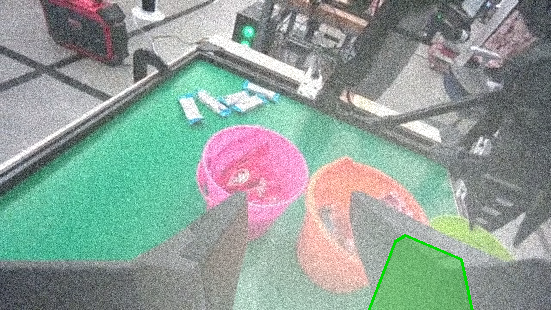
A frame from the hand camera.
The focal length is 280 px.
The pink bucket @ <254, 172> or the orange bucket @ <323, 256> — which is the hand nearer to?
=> orange bucket
